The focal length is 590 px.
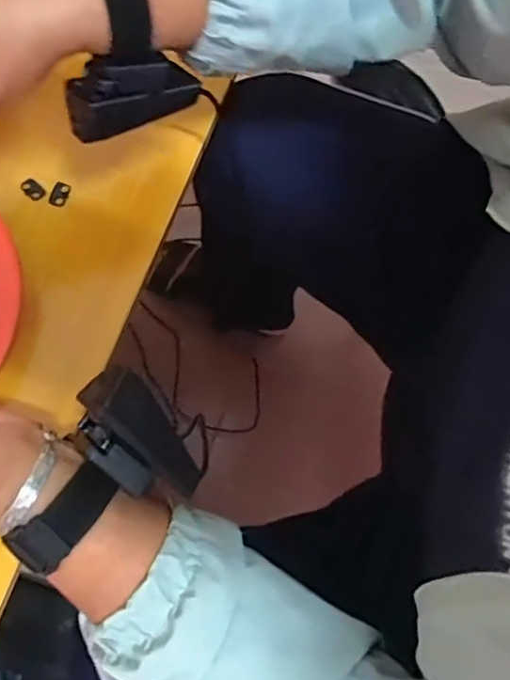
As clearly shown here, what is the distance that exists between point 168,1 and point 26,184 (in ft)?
0.56

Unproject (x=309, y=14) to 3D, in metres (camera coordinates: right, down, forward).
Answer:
(0.024, -0.157, 0.284)

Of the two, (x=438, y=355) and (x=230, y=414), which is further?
(x=230, y=414)

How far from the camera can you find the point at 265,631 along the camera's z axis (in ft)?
0.94

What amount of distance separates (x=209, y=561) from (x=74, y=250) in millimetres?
221

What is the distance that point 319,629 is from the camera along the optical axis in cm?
30.3

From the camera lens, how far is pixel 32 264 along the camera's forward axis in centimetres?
38.3

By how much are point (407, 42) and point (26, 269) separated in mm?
263

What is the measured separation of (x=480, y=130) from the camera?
0.38 metres

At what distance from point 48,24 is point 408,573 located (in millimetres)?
366

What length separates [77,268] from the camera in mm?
391

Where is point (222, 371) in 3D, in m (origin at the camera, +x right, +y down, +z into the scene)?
(-0.053, 0.043, 0.851)

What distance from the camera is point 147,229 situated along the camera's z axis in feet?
1.33

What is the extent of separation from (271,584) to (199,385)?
54.4 cm

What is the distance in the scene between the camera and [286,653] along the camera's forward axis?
11.26 inches

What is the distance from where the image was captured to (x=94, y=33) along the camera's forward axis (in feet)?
0.85

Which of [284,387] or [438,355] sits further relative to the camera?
[284,387]

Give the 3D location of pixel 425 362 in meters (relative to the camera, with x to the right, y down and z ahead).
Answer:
(0.116, 0.014, 0.458)

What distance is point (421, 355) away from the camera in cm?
46.5

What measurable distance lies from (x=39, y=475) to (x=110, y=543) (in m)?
0.04
